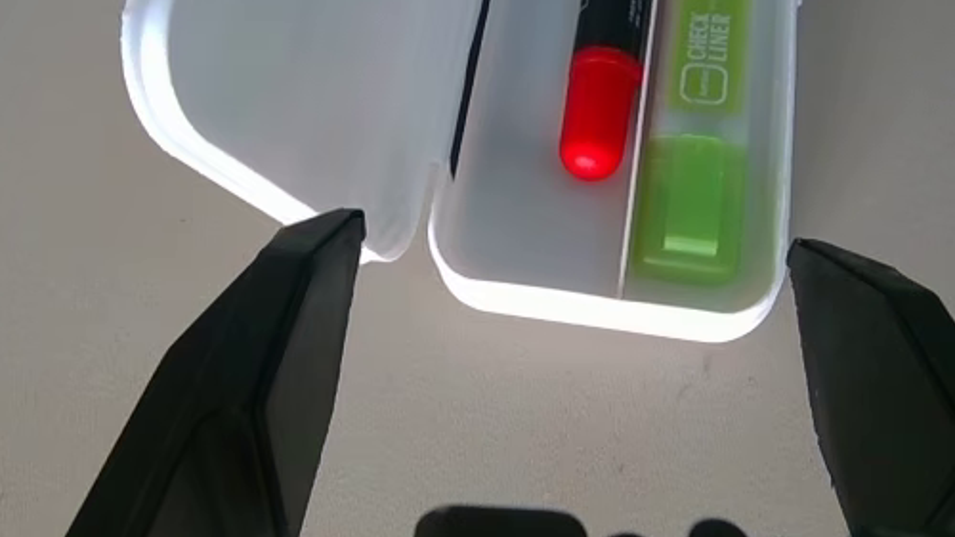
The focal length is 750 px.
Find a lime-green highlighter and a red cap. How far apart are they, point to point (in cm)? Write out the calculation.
Lime-green highlighter: pixel (694, 157), depth ≈ 18.4 cm
Red cap: pixel (606, 75), depth ≈ 19.0 cm
Difference across the image ≈ 3.0 cm
Depth difference = 19.0 - 18.4 = 0.6 cm
Distance = √(difference across the image² + depth difference²) = √(3.0² + 0.6²) = 3.1 cm
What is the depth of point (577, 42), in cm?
19.7
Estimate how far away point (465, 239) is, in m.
0.195
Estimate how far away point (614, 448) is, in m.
0.174
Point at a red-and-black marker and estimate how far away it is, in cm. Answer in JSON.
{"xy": [614, 18], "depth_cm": 19.4}
